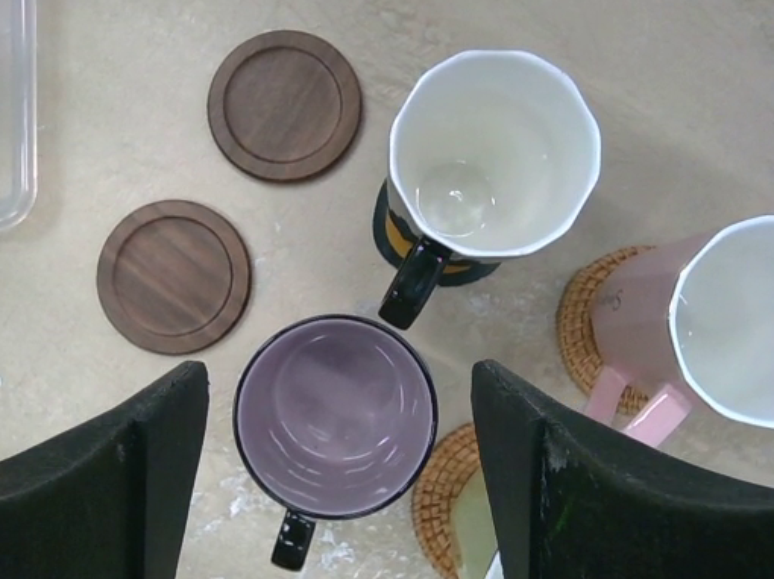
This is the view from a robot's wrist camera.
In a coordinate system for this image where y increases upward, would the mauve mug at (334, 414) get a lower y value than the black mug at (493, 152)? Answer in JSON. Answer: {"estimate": "yes"}
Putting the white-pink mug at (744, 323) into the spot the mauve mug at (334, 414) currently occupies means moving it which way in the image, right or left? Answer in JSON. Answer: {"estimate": "left"}
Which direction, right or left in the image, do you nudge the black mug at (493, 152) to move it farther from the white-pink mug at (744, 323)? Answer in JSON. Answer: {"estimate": "left"}
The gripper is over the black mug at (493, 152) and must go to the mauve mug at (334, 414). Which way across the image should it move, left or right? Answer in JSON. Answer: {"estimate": "left"}
